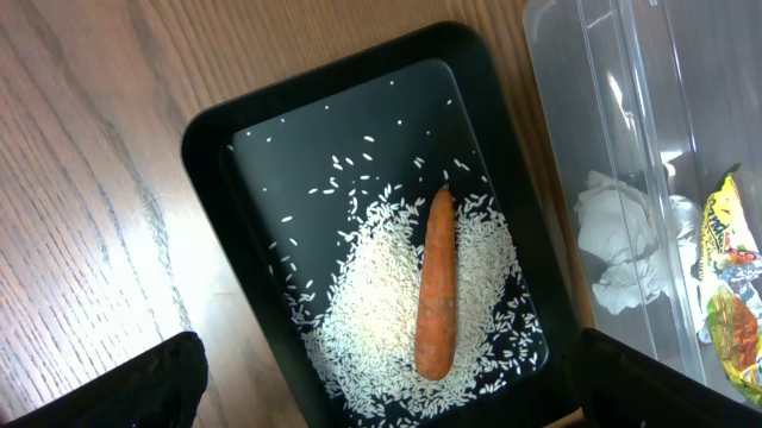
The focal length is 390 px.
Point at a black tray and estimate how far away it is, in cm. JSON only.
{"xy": [263, 142], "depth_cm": 25.3}
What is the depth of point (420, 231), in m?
0.27
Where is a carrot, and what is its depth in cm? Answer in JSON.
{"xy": [437, 299], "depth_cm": 25.6}
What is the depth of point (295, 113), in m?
0.25
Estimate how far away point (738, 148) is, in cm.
30.7
